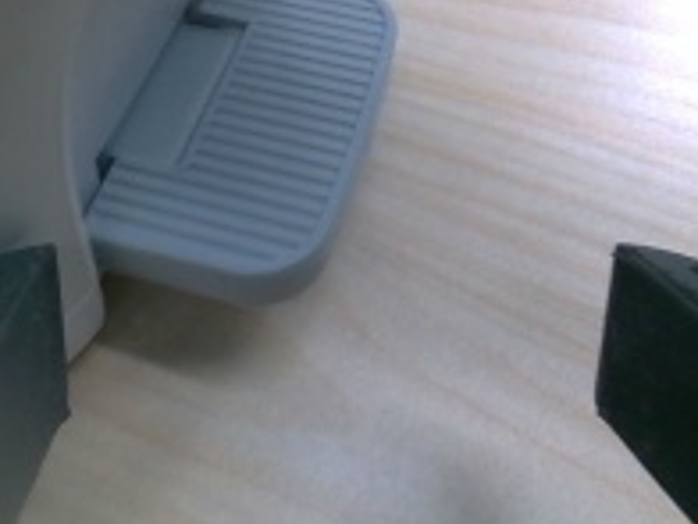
Input: please estimate depth for the pedal at (x=254, y=137)
(in millimetres) Roughly is fine.
Output: 130 millimetres
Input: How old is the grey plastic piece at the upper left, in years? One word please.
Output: Unknown
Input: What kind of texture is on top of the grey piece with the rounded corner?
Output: It has a row of parallel raised ridges.
Input: From where this photo was taken, how far away is the surface at (x=254, y=386) in millimetres? Roughly is fine.
Output: 140 millimetres
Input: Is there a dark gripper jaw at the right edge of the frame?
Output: Yes, a dark jaw is visible at the right edge.
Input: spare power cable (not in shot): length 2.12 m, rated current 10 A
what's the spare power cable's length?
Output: 2.12 m
